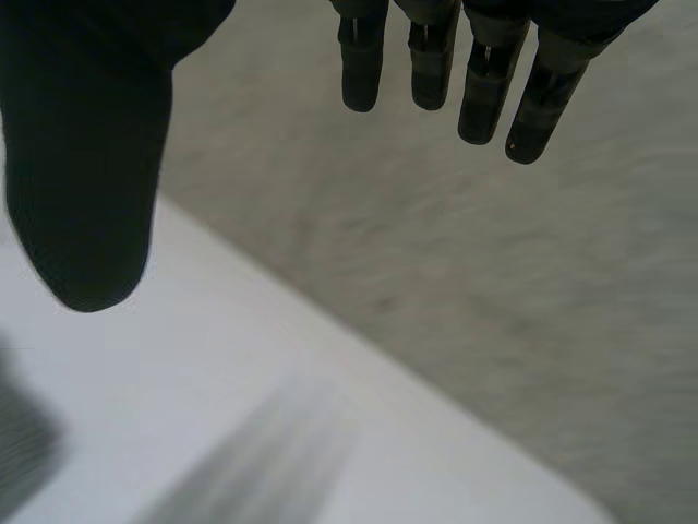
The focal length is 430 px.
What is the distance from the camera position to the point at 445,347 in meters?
0.676

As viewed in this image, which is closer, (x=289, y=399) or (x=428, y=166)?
(x=289, y=399)

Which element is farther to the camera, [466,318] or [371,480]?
[466,318]

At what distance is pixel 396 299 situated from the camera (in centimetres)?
68.7

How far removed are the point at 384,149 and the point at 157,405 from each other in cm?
46.9

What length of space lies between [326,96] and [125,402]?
51.3cm

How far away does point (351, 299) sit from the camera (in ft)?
2.320

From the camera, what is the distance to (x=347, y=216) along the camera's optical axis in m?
0.690

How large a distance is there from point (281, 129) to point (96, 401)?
0.494 meters

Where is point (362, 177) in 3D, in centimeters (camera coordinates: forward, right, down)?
(67.4, 2.7, -12.7)

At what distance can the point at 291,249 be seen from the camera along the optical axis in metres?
0.724

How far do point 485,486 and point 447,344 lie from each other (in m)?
0.212

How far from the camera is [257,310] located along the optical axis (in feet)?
1.984

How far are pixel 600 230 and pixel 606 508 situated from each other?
0.417 m

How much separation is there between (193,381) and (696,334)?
0.643 metres

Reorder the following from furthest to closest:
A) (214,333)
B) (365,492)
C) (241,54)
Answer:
(241,54), (214,333), (365,492)

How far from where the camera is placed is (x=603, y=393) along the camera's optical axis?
61.9 cm

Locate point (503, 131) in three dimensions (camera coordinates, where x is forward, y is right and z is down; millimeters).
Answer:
(606, 224, -179)

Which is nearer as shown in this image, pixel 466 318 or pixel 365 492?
pixel 365 492

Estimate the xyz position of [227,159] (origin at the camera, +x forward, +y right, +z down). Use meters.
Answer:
(0.734, -0.201, -0.168)

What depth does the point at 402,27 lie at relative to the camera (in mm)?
628

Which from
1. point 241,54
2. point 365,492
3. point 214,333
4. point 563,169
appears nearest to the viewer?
point 365,492

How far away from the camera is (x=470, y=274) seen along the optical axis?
65.0 centimetres
